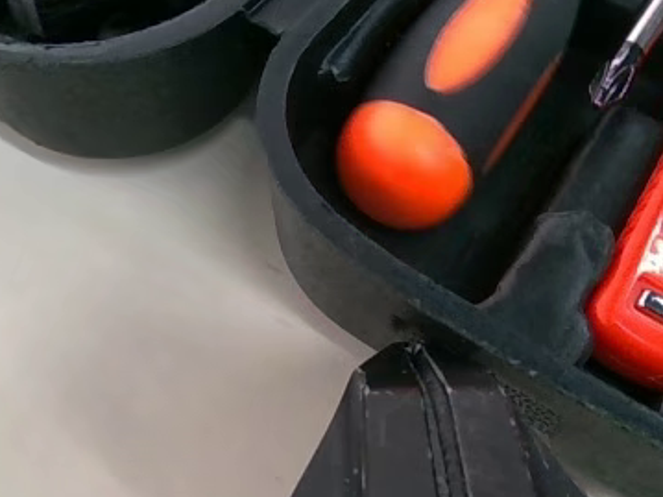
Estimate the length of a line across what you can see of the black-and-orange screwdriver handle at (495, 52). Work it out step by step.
Actual size ≈ 2.2 cm
Edges: (427, 7), (547, 86)
Size in the image = √((547 − 427)² + (86 − 7)²) = 144 px
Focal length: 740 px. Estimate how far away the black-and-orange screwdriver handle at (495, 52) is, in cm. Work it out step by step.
Depth = focal length × actual size ÷ size in the image = 740 × 2.2 ÷ 144 = 11.3 cm
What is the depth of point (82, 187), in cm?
11.6
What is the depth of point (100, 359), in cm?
10.6
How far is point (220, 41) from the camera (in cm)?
10.4
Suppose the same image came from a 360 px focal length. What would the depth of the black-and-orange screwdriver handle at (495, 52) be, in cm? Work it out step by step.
Depth = focal length × actual size ÷ size in the image = 360 × 2.2 ÷ 144 = 5.5 cm
